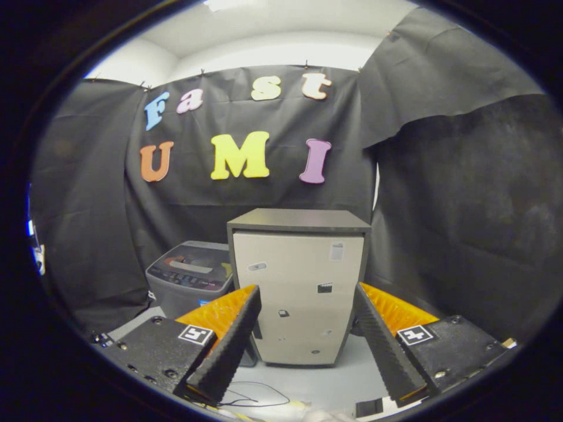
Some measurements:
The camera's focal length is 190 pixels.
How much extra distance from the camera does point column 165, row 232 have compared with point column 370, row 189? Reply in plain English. Relative to the camera, point column 165, row 232 is deeper than point column 370, row 189 by 157 mm.
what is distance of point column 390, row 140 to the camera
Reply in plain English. Point column 390, row 140 appears at a camera distance of 813 mm.
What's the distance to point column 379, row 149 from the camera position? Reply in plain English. The camera's distance to point column 379, row 149 comes out to 939 mm.
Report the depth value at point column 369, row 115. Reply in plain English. The photo places point column 369, row 115 at a depth of 885 mm.
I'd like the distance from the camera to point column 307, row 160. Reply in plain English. From the lens, point column 307, row 160 is about 1058 mm away.
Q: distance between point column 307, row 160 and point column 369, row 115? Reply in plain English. Measured point to point, point column 307, row 160 and point column 369, row 115 are 497 mm apart.
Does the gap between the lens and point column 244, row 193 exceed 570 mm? yes
